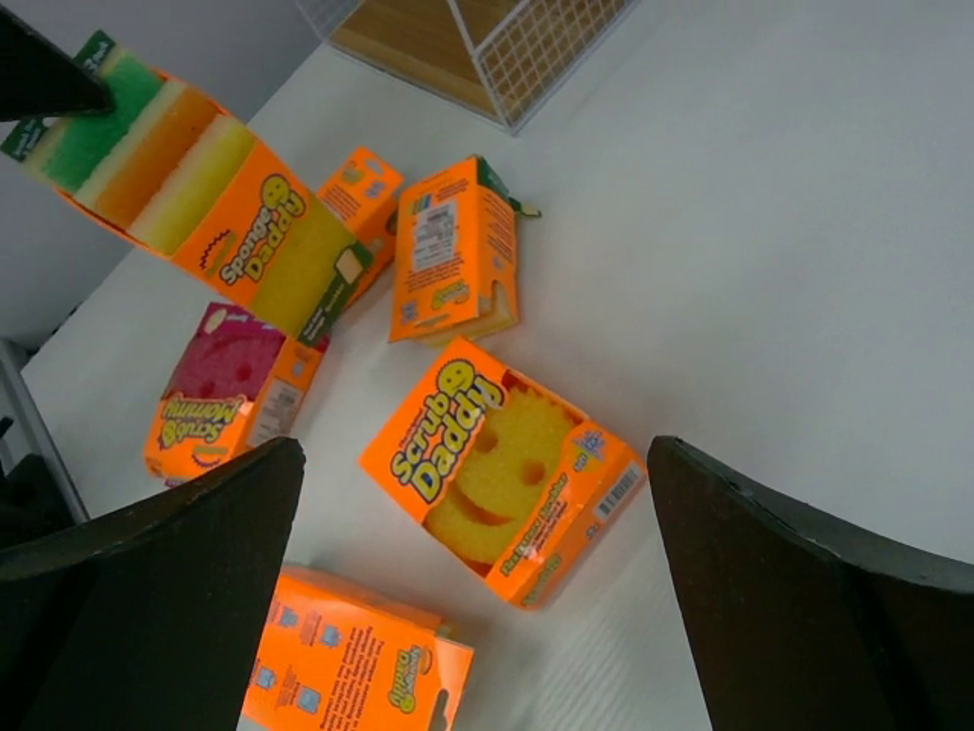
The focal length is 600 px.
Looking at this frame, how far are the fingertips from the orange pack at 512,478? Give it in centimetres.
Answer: I estimate 18.3 centimeters.
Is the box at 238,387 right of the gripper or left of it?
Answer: left
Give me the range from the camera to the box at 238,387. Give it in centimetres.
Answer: About 43.3 centimeters from the camera.
